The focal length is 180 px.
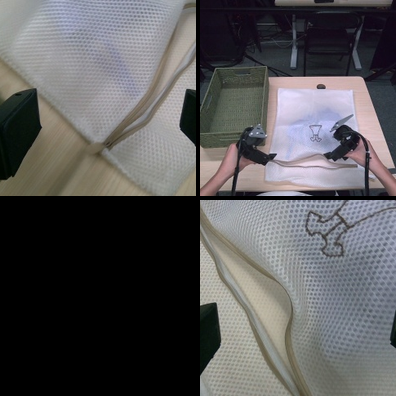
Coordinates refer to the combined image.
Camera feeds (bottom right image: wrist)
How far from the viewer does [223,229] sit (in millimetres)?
197

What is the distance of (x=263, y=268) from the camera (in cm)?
18.0

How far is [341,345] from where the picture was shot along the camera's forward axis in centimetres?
15.0

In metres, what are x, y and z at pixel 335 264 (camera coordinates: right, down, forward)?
(0.031, -0.027, 0.149)

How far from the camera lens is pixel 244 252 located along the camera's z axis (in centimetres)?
18.8

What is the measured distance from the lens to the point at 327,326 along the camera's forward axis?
0.157 m

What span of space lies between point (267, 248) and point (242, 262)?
0.144 ft

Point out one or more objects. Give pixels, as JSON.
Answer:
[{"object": "curving band", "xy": [251, 301]}]

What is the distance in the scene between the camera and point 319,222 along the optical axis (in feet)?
0.497

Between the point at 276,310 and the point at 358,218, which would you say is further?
the point at 276,310

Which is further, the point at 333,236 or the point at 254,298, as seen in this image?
the point at 254,298

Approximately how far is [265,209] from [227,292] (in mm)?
94

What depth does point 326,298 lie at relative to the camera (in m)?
0.159

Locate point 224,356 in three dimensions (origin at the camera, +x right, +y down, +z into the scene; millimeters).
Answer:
(-75, 60, 179)

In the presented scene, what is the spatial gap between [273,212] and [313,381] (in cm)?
16.0

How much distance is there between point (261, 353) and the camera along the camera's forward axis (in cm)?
17.5

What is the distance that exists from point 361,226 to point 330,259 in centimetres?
3.4
